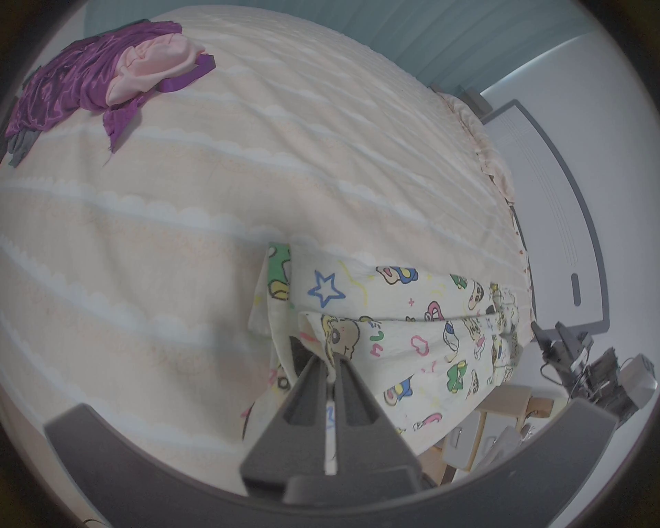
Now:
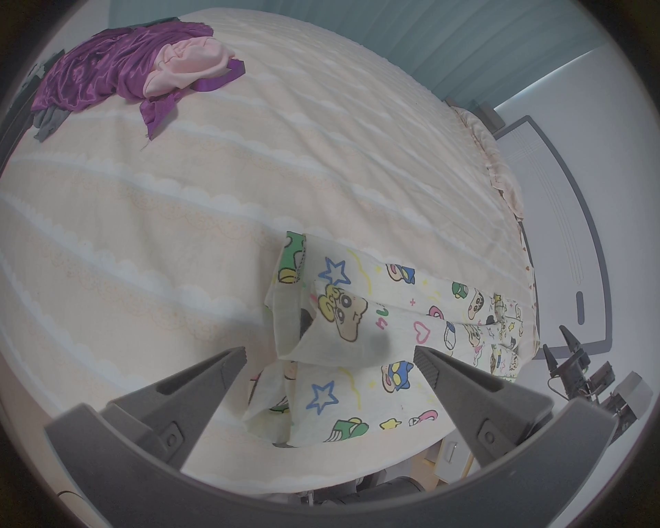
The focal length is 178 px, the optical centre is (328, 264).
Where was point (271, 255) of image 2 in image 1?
[249, 273]
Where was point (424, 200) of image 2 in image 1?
[416, 192]
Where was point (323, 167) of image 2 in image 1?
[304, 164]
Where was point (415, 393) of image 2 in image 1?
[418, 399]
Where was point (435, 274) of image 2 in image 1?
[432, 270]
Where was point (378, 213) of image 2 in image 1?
[368, 211]
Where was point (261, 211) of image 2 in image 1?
[235, 222]
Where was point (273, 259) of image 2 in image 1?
[252, 276]
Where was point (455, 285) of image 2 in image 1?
[454, 277]
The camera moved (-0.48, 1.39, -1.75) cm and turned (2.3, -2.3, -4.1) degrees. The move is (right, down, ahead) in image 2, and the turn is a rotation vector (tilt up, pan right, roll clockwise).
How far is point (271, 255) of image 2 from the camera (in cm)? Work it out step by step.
In image 1: (249, 273)
Lens distortion: small
Corrected for the turn = (249, 273) rotated by (-2.3, 2.3, 4.1) degrees = (257, 275)
Shift in y = 275 − 255 = 20 px
Pixels from centre = 275 − 264 = 11 px
Depth = (focal length × move down − pixels from centre × move ahead) ÷ shift = (178 × 1.39 − 11 × (-1.75)) ÷ 20 = (247.42 − (-19.25)) ÷ 20 = 266.67 ÷ 20 = 13.3 cm
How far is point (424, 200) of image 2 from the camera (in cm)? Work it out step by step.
In image 1: (416, 192)
Lens distortion: too large to triangulate
Depth by eye ≈ 24.6 cm
